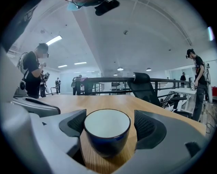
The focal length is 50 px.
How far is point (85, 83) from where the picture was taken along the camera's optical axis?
0.817 meters

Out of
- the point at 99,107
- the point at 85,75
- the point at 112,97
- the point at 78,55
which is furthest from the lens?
the point at 85,75

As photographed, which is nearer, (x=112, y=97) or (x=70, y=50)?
(x=112, y=97)

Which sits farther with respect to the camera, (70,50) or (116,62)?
(116,62)

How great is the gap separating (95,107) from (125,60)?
4669 mm

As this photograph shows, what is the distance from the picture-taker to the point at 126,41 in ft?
7.280

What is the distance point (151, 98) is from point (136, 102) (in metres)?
0.453

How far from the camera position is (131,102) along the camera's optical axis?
394mm

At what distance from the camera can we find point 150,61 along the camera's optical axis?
366.9cm

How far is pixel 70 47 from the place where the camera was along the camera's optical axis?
8.126ft

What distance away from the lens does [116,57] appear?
3705 mm

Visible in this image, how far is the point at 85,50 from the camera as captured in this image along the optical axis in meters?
3.159

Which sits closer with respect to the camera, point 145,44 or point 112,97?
point 112,97

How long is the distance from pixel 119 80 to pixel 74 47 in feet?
13.072

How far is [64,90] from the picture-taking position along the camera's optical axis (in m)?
4.831

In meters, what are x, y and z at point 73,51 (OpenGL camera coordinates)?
(-2.593, 2.605, -2.959)

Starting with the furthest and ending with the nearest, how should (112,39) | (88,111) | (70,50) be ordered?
1. (70,50)
2. (112,39)
3. (88,111)

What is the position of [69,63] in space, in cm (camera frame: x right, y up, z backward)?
(-388.7, 231.7, -413.8)

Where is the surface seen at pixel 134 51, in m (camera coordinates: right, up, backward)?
(1.870, 2.507, -2.975)

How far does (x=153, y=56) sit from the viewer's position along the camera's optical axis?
9.801 feet

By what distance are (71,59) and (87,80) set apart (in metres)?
4.777

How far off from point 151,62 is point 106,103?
5.825 m

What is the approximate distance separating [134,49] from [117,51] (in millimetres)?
1151
